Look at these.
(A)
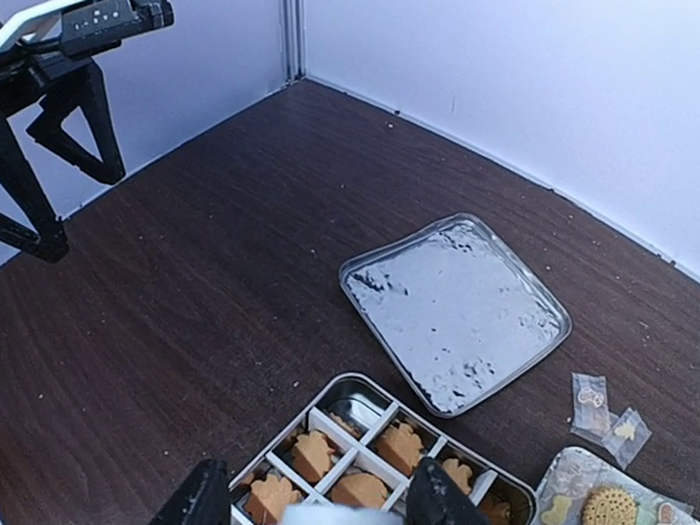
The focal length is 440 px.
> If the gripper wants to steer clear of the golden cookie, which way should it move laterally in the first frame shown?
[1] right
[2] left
2
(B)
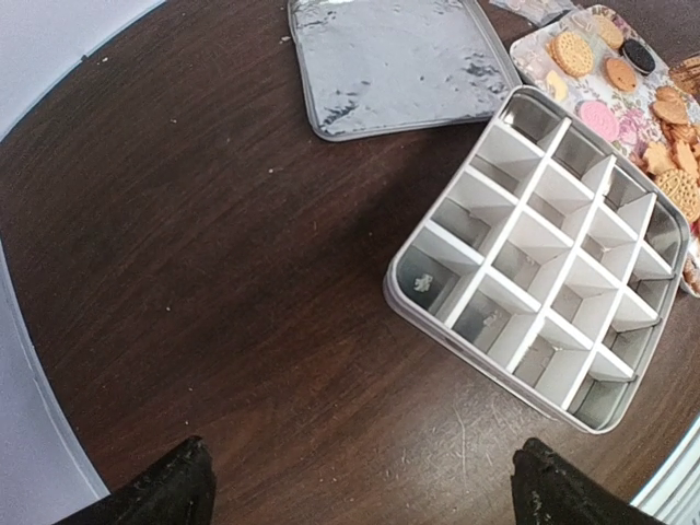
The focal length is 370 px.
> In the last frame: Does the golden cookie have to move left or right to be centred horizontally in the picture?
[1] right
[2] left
2
